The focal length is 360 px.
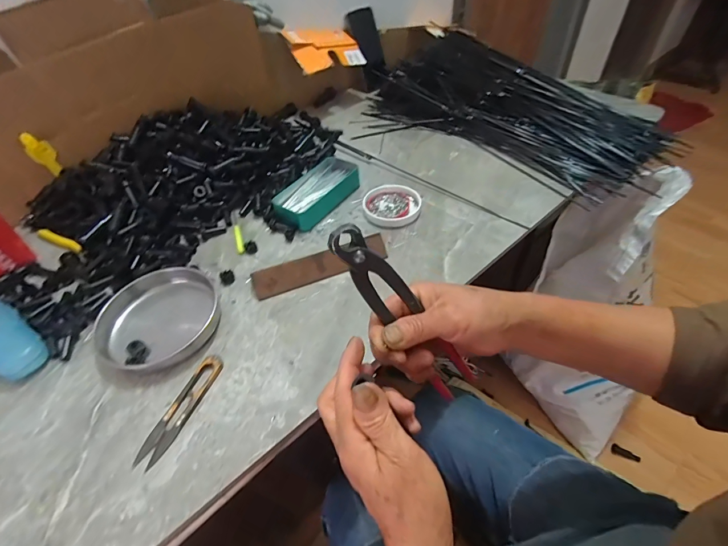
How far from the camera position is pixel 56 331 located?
0.45 meters

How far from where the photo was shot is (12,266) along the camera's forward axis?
0.53 m

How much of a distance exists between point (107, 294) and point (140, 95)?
40.1cm

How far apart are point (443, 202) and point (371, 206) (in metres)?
0.12

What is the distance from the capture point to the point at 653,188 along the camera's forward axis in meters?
0.69

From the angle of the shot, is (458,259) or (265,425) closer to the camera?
(265,425)

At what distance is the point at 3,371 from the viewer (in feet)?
1.32

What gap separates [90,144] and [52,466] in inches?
21.97

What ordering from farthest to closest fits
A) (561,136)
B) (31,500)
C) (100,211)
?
(561,136) > (100,211) > (31,500)

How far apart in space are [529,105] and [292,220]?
20.02 inches

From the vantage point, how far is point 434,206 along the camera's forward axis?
58.0cm

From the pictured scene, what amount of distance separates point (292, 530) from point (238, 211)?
85.1cm

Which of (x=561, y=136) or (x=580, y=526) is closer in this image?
(x=580, y=526)

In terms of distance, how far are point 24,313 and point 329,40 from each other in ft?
2.56

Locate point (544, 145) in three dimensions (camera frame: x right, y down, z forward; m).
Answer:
(0.323, -0.228, 0.648)

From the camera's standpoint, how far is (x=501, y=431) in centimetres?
51.6

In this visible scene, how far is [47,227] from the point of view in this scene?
603 millimetres

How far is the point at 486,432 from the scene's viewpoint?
0.52 meters

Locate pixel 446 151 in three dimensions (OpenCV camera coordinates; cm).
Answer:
(15.8, -23.5, 70.0)

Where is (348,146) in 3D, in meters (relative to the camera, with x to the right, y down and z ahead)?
(-0.031, -0.246, 0.704)

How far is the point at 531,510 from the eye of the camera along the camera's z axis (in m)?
0.46

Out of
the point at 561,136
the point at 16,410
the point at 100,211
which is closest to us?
the point at 16,410

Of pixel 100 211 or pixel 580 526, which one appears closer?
pixel 580 526
